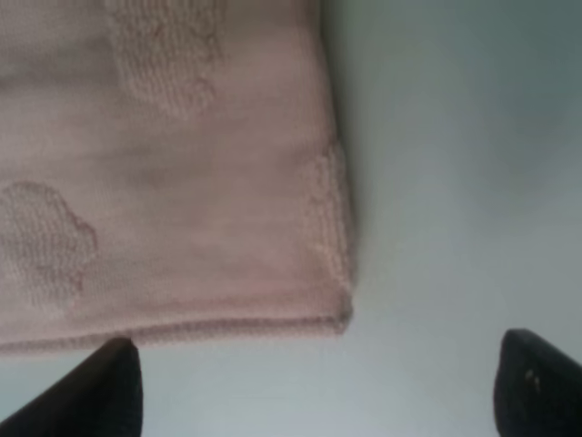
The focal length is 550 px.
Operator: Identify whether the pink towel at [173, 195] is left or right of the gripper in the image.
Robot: Left
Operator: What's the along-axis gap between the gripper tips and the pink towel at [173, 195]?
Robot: 1.4 inches
